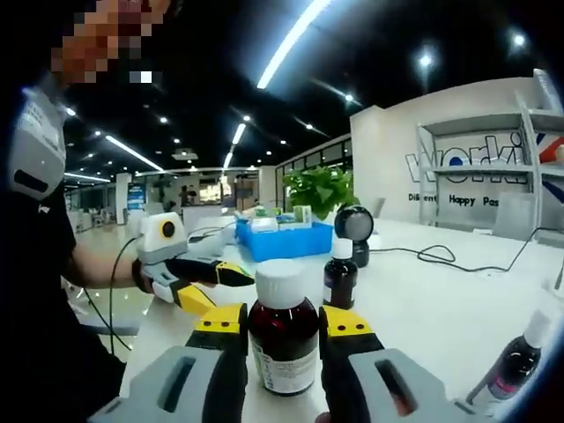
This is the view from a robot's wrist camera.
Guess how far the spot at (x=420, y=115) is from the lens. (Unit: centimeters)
Close to 201.9 cm.
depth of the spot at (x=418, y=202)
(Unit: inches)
Looks like 91.3 in.
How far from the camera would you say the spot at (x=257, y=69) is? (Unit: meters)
The camera is 2.059 m from the spot at (x=257, y=69).
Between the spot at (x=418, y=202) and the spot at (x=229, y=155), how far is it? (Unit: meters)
The distance is about 5.428 m.
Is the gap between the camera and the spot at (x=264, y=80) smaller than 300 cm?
Yes
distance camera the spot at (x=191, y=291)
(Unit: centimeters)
The camera is 16.4 cm from the spot at (x=191, y=291).
